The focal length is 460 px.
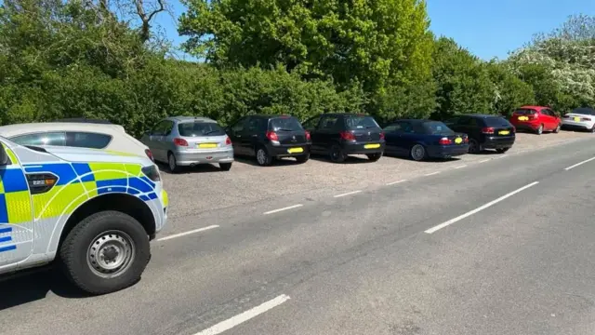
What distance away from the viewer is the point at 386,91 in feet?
74.8

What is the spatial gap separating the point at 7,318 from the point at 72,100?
11.1m

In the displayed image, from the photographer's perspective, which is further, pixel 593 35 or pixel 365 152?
pixel 593 35

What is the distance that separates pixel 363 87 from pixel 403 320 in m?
19.7

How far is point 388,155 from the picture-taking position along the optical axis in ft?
55.3

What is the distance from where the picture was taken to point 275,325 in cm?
372

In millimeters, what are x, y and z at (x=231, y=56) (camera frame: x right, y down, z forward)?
(-3240, -5491, 22781)

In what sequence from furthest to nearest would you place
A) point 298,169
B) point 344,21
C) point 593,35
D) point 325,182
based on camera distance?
point 593,35 → point 344,21 → point 298,169 → point 325,182

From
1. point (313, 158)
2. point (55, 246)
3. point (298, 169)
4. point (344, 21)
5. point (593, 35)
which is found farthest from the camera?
point (593, 35)

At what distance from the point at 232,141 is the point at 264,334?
38.5ft

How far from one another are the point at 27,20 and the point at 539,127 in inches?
1031

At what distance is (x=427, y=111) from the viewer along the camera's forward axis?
24.5m

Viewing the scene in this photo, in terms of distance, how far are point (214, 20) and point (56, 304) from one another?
20.8m

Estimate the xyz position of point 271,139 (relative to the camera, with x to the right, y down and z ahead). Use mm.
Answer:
(-745, -826, 13430)

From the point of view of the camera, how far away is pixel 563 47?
146ft

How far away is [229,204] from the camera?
8648 millimetres

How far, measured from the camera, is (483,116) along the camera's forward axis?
18016 mm

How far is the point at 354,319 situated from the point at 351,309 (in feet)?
0.63

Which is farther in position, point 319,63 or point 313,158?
point 319,63

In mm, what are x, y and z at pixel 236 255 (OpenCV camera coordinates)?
(-726, 1047, 5492)

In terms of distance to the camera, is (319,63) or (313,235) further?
(319,63)

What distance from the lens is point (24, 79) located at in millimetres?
16281

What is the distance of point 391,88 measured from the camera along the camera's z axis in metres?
23.0
